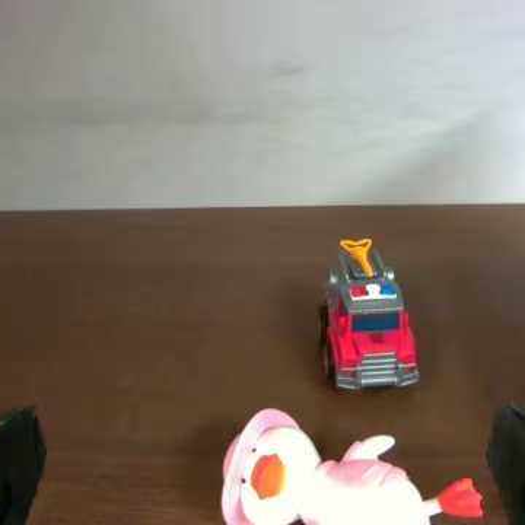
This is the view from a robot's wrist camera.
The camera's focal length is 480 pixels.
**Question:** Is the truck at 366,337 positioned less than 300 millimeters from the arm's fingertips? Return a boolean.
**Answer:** true

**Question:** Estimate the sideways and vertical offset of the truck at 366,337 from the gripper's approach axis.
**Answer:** right 67 millimeters and down 117 millimeters

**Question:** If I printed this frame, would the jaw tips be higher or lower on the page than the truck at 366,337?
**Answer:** lower

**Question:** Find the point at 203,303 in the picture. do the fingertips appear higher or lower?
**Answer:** lower

